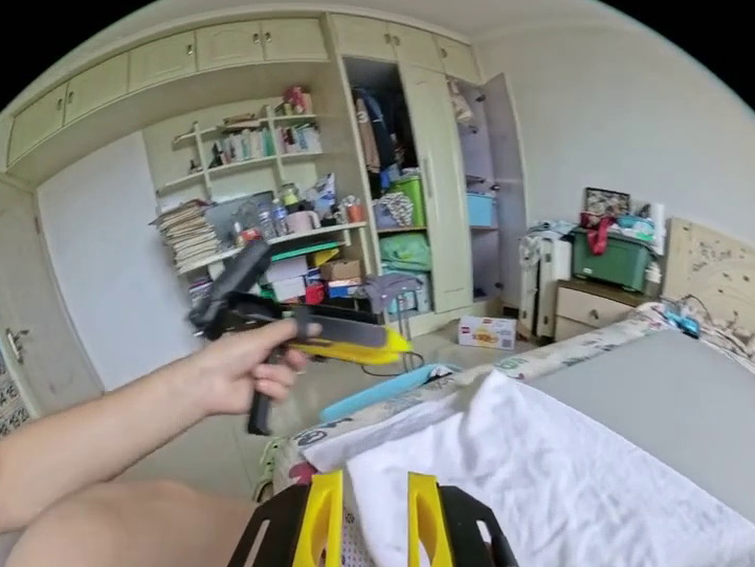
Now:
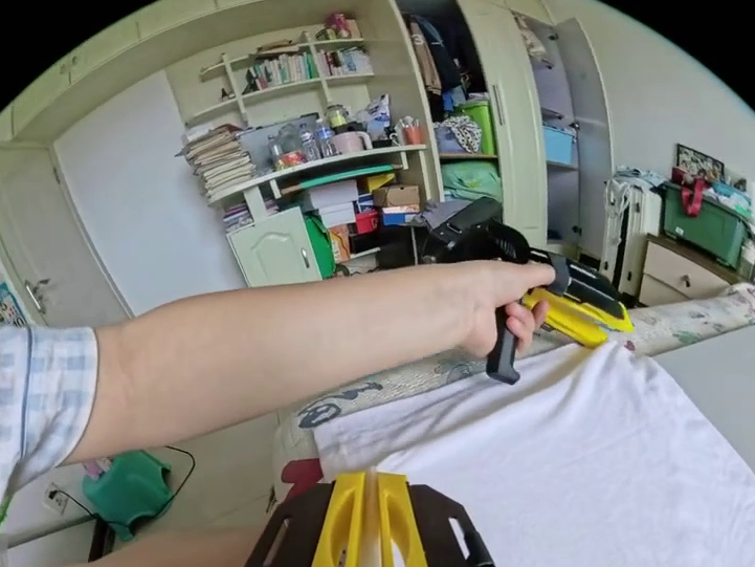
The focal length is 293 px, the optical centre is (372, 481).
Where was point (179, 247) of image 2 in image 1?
[145, 316]
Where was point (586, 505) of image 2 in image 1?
[487, 464]
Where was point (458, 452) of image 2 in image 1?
[406, 448]
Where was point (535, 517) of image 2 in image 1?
[456, 473]
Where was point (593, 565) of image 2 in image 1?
[495, 490]
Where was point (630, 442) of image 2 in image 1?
[516, 430]
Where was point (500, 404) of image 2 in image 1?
[429, 421]
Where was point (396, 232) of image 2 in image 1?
[341, 303]
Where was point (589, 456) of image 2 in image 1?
[487, 440]
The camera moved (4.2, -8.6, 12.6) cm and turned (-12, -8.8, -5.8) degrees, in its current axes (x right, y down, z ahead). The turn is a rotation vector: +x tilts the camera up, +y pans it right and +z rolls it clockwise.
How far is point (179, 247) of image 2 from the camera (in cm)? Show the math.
Match in image 1: (145, 316)
Lens distortion: too large to triangulate
Depth ≈ 131.7 cm
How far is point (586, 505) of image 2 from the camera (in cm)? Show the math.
Match in image 1: (487, 464)
Lens distortion: too large to triangulate
Depth ≈ 17.0 cm
